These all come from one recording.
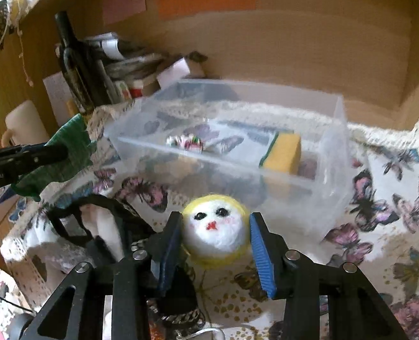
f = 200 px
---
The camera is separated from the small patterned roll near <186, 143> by 25 centimetres.
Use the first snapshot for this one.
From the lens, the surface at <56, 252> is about 16 centimetres away.
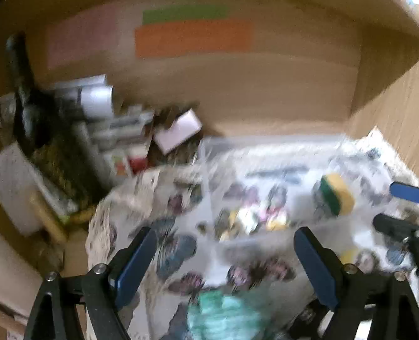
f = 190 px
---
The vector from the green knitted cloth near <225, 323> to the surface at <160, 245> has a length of 13 centimetres.
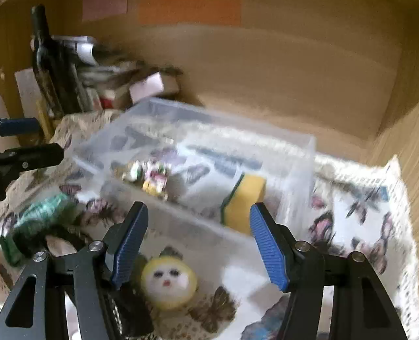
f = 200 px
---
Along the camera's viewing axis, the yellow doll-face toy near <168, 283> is 14 centimetres out.
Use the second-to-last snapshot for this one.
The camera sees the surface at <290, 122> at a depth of 42 centimetres.
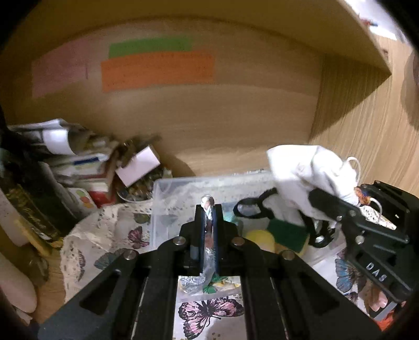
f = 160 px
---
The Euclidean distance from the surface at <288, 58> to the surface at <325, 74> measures 14 centimetres.
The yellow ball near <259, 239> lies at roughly 18 centimetres from the camera.
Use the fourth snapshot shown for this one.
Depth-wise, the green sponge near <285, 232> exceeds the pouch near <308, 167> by 7 centimetres.
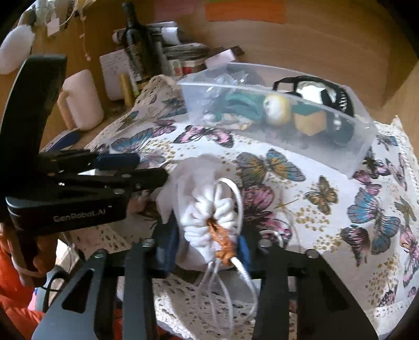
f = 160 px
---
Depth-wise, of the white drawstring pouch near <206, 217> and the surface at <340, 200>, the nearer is the white drawstring pouch near <206, 217>.
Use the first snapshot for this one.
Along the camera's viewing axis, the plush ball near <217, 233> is 10 centimetres out.
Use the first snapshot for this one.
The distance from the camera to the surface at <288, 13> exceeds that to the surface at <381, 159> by 5 centimetres.
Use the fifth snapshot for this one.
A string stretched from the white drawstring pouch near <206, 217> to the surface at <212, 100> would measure 16 centimetres.
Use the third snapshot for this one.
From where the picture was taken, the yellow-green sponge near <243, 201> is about 20 centimetres away.
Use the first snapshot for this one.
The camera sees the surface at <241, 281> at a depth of 14 centimetres.
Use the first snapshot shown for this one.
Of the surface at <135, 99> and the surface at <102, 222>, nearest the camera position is the surface at <102, 222>.
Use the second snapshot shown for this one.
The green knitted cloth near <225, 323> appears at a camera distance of 12 centimetres.
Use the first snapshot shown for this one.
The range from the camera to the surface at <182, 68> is 32 centimetres.
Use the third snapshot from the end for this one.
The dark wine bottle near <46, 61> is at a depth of 22 centimetres.
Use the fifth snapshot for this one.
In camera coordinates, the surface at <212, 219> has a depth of 9 centimetres.
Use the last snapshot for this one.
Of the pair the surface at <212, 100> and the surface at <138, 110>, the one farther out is the surface at <138, 110>.
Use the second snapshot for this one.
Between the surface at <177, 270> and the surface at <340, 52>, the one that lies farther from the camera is the surface at <340, 52>.
